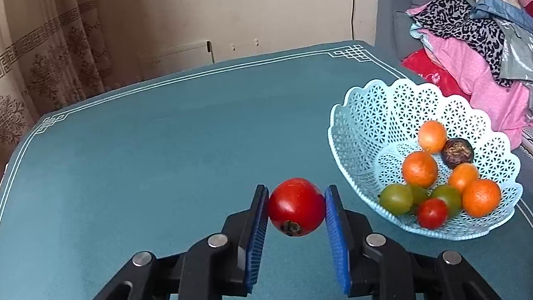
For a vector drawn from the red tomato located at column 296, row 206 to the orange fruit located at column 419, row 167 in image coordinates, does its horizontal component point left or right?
Right
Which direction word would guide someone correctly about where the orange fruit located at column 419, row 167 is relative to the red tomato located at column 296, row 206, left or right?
Right
